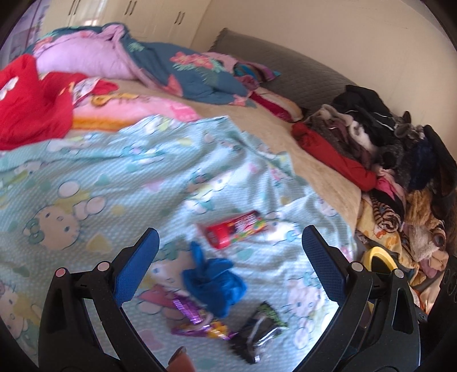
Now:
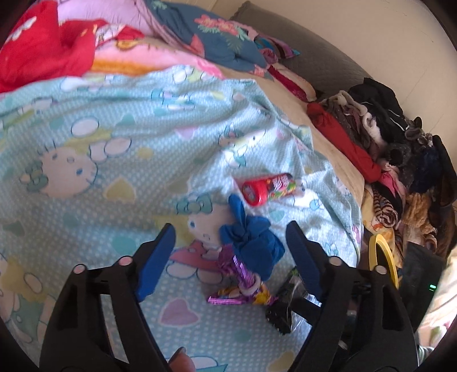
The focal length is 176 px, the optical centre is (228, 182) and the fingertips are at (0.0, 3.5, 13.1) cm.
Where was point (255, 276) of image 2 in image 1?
[206, 315]
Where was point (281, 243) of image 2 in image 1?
[243, 284]
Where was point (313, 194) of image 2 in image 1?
[288, 225]
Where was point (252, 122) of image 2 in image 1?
[223, 162]
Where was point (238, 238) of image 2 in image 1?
[197, 281]
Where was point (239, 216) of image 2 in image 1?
[198, 262]
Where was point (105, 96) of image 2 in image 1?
[83, 157]
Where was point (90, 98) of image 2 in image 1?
[72, 159]
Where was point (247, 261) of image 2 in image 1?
[205, 300]
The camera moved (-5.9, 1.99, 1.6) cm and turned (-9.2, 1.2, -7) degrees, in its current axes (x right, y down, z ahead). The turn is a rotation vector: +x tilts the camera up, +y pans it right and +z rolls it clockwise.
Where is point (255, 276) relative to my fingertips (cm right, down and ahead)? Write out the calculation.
Match in image 1: (206, 315)
Lens distortion: too large to triangulate
Depth by eye ≈ 12.6 cm
Right of the camera ≈ 2.2 cm
Down from the camera ≈ 7.6 cm
Offset = (right, down, depth) - fingertips = (2.2, 7.6, 12.6) - (0.0, 3.5, 13.1) = (2.2, 4.1, -0.5) cm
Between the fingers? no
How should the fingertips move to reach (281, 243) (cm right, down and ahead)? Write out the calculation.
Match in image 1: (243, 284)
Lens distortion: too large to triangulate
Depth by eye ≈ 17.9 cm
Right of the camera ≈ 5.8 cm
Down from the camera ≈ 6.8 cm
Offset = (right, down, depth) - fingertips = (5.8, 6.8, 17.9) - (0.0, 3.5, 13.1) = (5.8, 3.3, 4.8) cm
Between the fingers? no
